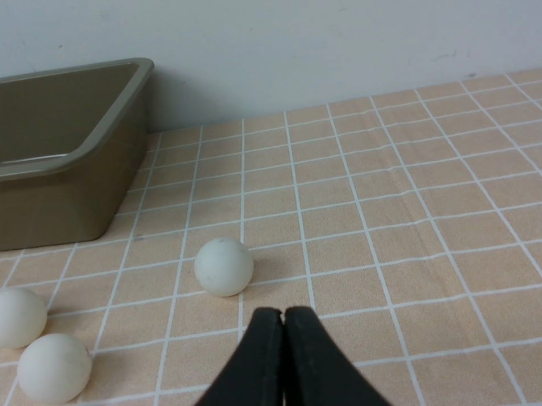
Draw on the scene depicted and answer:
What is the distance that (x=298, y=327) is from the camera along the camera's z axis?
101 mm

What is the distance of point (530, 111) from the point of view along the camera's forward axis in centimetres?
48.7

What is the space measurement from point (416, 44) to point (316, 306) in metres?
0.346

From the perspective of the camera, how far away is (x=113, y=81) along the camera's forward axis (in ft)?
1.798

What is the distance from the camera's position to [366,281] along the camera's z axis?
341 millimetres

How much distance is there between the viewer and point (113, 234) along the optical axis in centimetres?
44.2

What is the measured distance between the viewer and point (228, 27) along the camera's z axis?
0.542 metres

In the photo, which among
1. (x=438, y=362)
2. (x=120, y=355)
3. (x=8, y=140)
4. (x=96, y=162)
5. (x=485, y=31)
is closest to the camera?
(x=438, y=362)

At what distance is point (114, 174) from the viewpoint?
440 millimetres

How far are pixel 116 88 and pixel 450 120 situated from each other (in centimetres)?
34.6

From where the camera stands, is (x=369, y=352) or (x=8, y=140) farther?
(x=8, y=140)

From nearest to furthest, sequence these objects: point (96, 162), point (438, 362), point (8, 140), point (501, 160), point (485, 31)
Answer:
point (438, 362) → point (96, 162) → point (501, 160) → point (485, 31) → point (8, 140)

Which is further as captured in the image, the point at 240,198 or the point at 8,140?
the point at 8,140

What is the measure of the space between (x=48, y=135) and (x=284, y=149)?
27.5 centimetres

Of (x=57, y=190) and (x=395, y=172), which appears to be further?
(x=395, y=172)

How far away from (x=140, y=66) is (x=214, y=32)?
0.085 m

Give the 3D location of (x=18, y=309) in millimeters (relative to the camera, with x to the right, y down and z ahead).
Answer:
(-163, 69, 330)

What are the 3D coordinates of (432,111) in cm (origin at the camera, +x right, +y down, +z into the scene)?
(16.3, -9.3, 52.2)

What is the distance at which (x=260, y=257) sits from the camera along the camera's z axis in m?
0.381

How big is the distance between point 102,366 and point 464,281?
23.5cm

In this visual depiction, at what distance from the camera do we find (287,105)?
1.938 ft

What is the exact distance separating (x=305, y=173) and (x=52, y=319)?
24.0cm

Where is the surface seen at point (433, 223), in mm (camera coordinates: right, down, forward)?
(120, 15, 378)
